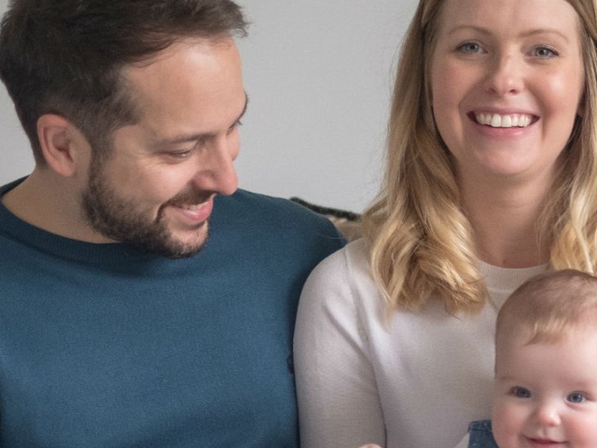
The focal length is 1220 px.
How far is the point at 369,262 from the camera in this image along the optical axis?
7.16 feet

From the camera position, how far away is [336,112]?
3.19 meters

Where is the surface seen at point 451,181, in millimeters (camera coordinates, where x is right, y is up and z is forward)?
(276, 77, 2193)

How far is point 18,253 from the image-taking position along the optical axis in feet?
6.69

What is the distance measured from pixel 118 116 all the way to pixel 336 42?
49.9 inches

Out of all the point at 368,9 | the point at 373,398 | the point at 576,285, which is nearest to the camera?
the point at 576,285

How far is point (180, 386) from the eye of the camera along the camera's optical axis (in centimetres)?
207

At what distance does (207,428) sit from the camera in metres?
2.09

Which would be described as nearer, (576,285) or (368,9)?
(576,285)

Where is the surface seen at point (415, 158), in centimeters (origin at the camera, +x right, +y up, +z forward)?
(21, 12, 221)

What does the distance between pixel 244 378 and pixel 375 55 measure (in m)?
1.30

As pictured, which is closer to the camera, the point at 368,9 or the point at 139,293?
the point at 139,293

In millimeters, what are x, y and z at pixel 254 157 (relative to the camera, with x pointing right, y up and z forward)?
(-115, 174, 3205)

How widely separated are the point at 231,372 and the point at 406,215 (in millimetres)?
425

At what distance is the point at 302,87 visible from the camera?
3.17 metres

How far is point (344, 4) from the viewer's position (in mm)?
3132

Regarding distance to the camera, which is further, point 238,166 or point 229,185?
point 238,166

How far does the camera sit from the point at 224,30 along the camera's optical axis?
2.00 meters

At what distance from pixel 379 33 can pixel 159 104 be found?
1300 millimetres

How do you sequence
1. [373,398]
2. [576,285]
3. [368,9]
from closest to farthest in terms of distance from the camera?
[576,285], [373,398], [368,9]

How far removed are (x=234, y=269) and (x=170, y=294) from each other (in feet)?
0.44

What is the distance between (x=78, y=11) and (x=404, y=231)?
26.6 inches

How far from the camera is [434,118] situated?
2.18 metres
